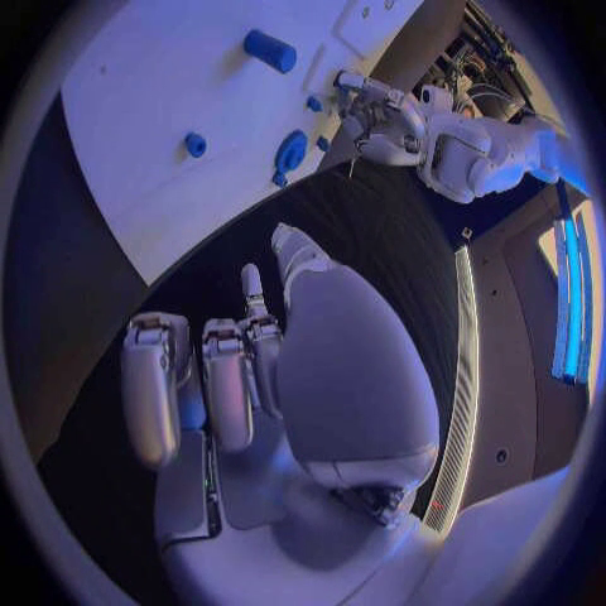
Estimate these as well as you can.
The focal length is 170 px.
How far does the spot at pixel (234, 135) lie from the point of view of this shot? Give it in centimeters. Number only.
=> 13
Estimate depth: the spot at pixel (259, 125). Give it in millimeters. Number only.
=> 143
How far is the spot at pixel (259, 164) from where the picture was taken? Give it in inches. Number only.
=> 8
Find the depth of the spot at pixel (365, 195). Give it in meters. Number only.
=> 1.10
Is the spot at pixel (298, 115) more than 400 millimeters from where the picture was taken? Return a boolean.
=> false
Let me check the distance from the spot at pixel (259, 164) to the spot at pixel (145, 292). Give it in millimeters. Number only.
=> 209
